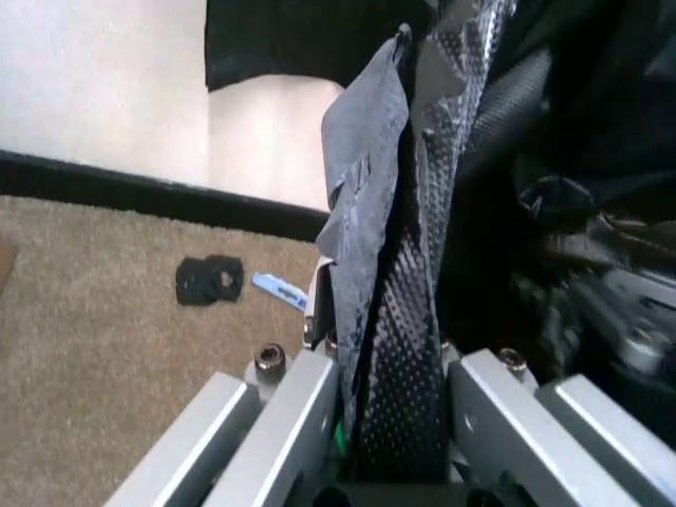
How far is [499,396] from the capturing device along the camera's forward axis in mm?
73

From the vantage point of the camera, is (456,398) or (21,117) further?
(21,117)

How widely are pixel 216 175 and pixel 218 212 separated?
48mm

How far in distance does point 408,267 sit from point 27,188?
0.534 m

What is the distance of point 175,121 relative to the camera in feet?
1.380

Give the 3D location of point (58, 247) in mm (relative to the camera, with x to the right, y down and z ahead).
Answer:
(-342, -8, 418)

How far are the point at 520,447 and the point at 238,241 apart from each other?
0.497 m

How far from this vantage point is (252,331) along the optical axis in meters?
0.464

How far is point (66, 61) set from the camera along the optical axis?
356 mm

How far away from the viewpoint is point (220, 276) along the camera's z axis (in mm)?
485

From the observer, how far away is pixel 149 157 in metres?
0.442

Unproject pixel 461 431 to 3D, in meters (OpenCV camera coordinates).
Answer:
(0.032, 0.033, 0.087)

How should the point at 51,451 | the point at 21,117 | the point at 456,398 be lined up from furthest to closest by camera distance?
1. the point at 21,117
2. the point at 51,451
3. the point at 456,398

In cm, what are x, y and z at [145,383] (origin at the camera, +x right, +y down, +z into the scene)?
(-21.4, 10.7, 38.2)

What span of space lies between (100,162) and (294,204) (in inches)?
10.19

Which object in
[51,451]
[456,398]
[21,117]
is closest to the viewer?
[456,398]

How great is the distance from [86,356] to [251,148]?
267 mm

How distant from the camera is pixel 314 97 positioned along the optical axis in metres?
0.437

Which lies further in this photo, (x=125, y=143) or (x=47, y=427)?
(x=125, y=143)

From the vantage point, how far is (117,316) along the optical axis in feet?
1.332

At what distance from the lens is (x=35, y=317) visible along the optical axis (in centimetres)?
37.3

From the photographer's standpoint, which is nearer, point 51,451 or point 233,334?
point 51,451

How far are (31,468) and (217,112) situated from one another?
0.330 metres
